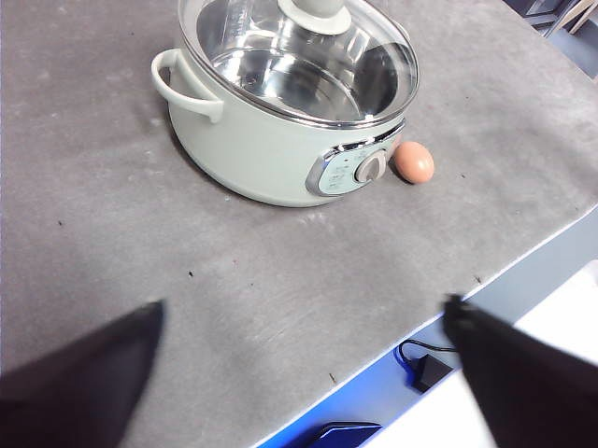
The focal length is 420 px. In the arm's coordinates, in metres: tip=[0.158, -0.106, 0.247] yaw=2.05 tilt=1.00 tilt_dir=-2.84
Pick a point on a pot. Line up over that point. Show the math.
Pot: at (262, 139)
Going straight down, the gripper lands at: (223, 441)
Offset right in the picture ≈ -0.001 m
Offset up in the picture ≈ 0.219 m
Picture right, in the arm's axes = (cos(yaw), sin(yaw)) = (cos(2.05), sin(2.05)) = (-0.461, 0.887)
Picture up, in the arm's axes = (-sin(yaw), cos(yaw)) = (-0.887, -0.461)
Move = offset right × picture right + offset up × picture up = -0.001 × (-0.461, 0.887) + 0.219 × (-0.887, -0.461) = (-0.194, -0.102) m
New position = tip + move = (0.158, -0.106) + (-0.194, -0.102) = (-0.036, -0.208) m
Length of the move = √((-0.194)² + (-0.102)²) = 0.219 m
Lined up to begin with (within 0.02 m)? 0.219 ≥ 0.02, so no
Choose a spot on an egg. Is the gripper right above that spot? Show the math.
Egg: at (414, 161)
Going straight down, the gripper lands at: (223, 441)
Offset right in the picture ≈ 0.197 m
Offset up in the picture ≈ 0.311 m
Picture right, in the arm's axes = (cos(yaw), sin(yaw)) = (cos(2.05), sin(2.05)) = (-0.461, 0.887)
Picture up, in the arm's axes = (-sin(yaw), cos(yaw)) = (-0.887, -0.461)
Move = offset right × picture right + offset up × picture up = 0.197 × (-0.461, 0.887) + 0.311 × (-0.887, -0.461) = (-0.367, 0.031) m
New position = tip + move = (0.158, -0.106) + (-0.367, 0.031) = (-0.209, -0.075) m
Length of the move = √((-0.367)² + 0.031²) = 0.368 m
Lined up (within 0.02 m)? 0.368 ≥ 0.02, so no
